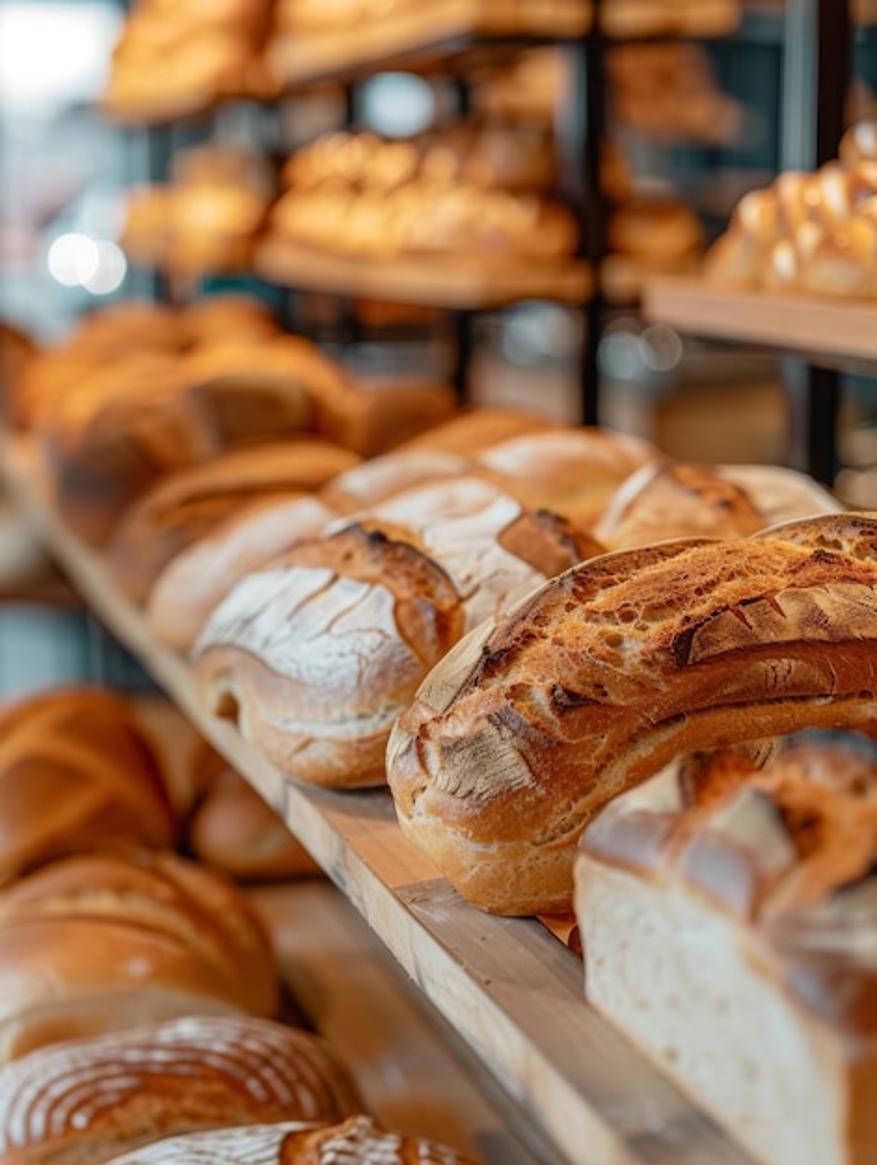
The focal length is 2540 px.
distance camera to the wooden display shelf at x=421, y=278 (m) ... 4.9
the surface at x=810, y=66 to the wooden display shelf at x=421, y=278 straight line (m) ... 1.5
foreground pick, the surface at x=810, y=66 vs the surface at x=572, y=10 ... surface at x=810, y=66
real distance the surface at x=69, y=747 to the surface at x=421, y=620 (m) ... 1.4
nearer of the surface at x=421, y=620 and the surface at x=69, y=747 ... surface at x=421, y=620
